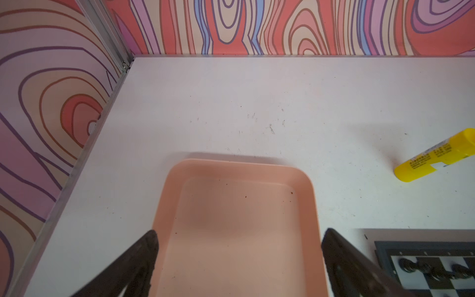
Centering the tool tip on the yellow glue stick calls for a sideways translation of 249 millimetres to the right.
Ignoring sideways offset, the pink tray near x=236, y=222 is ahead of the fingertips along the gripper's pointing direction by 95 millimetres.
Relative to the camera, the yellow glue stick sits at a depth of 211 millimetres.
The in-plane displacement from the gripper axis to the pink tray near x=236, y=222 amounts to 1 millimetre to the left and 97 millimetres down.
